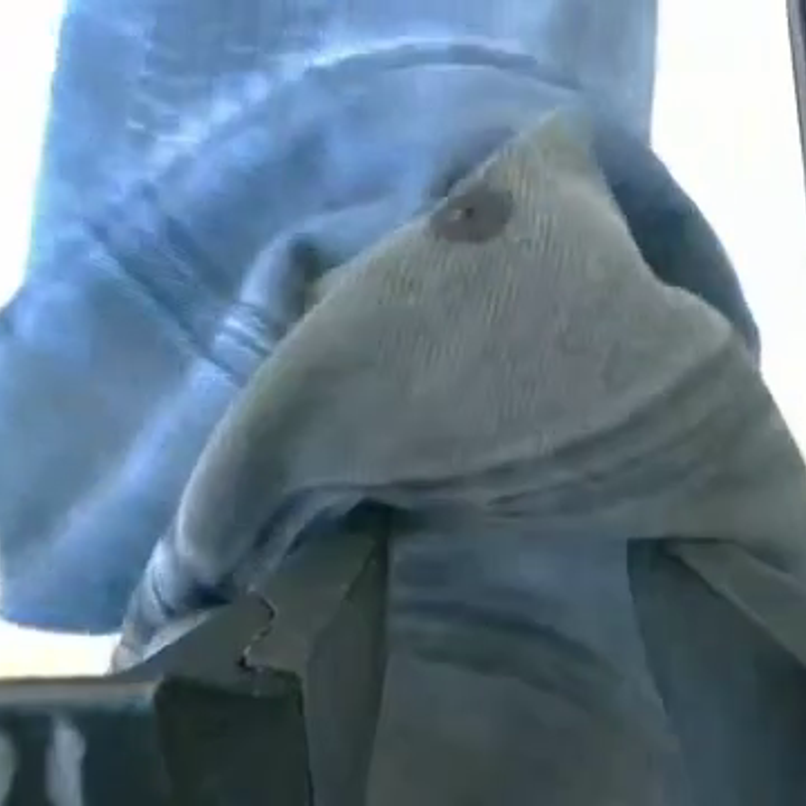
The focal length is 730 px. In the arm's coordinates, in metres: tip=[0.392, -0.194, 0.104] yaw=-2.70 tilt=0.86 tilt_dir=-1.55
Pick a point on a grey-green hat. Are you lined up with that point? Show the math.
Grey-green hat: at (504, 648)
Where the gripper would land, going straight down: (521, 535)
Error right in the picture ~ 0.000 m
Error up in the picture ~ -0.016 m
Picture right, in the arm's axes = (cos(yaw), sin(yaw)) = (cos(-2.70), sin(-2.70)) = (-0.904, -0.427)
Picture up, in the arm's axes = (-sin(yaw), cos(yaw)) = (0.427, -0.904)
Move = error right * picture right + error up * picture up = 0.000 * (-0.904, -0.427) + (-0.016) * (0.427, -0.904) = (-0.007, 0.014) m
New position = tip + move = (0.392, -0.194) + (-0.007, 0.014) = (0.385, -0.180) m
Distance to move = sqrt((-0.007)**2 + 0.014**2) = 0.016 m
Lined up (within 0.02 m)? 0.016 < 0.02, so yes
